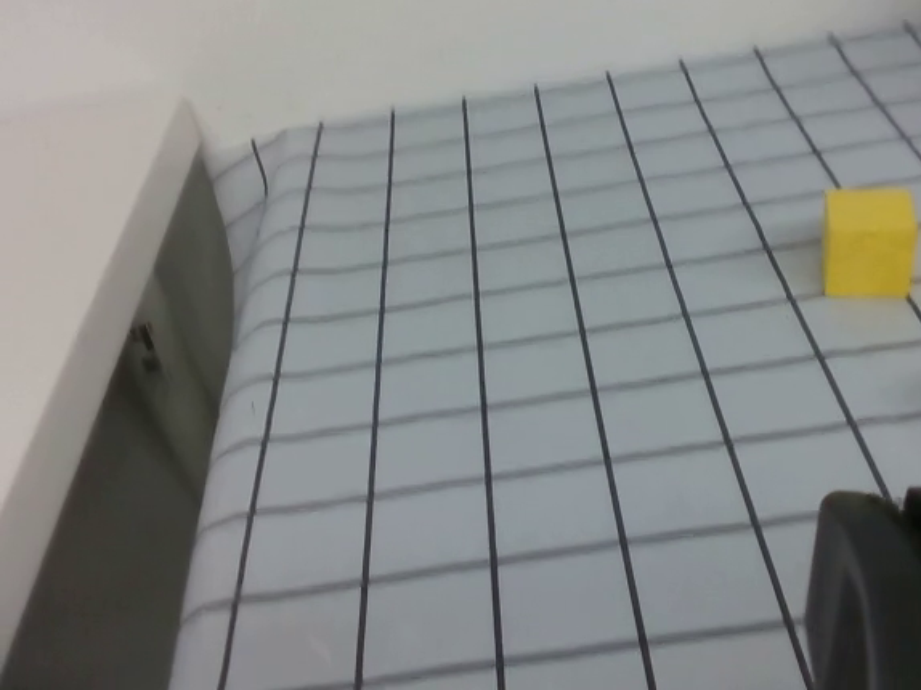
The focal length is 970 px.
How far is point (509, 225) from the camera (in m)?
0.567
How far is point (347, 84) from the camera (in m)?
0.697
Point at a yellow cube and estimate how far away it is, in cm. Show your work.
Location: (867, 241)
Edge pixels: (869, 296), (871, 187)
Size in pixels = sqrt((871 - 869)^2 + (296 - 187)^2) = 109 px
Actual size ≈ 5.2 cm
Distance = focal length * actual size / size in pixels = 970 * 5.2 / 109 = 46.3 cm
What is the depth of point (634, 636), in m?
0.340
